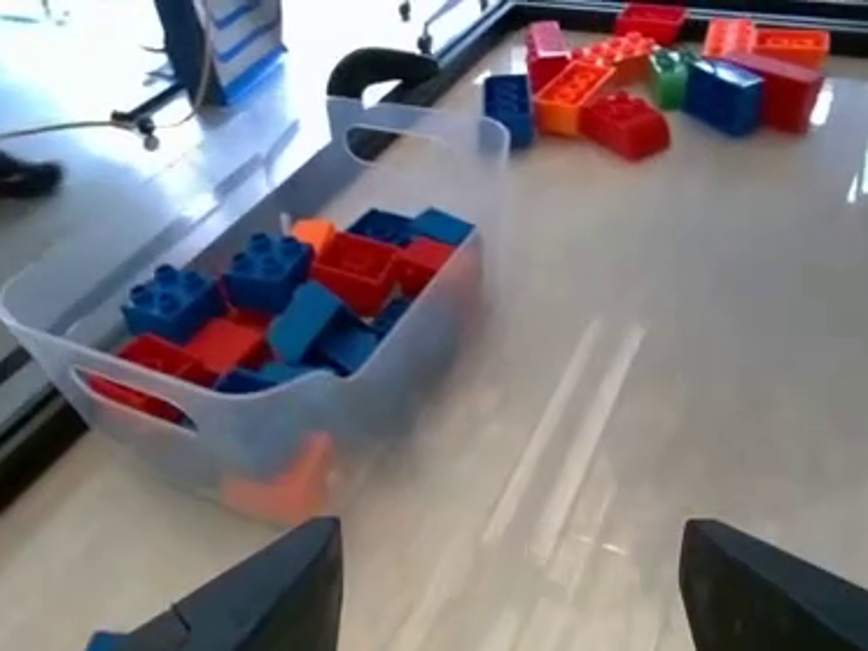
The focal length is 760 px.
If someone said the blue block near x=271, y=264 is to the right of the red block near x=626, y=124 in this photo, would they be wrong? yes
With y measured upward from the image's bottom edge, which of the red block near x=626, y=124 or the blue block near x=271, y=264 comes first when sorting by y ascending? the blue block
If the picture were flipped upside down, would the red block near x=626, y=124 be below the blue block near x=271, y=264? yes
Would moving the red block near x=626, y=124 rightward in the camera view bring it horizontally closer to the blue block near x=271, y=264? no
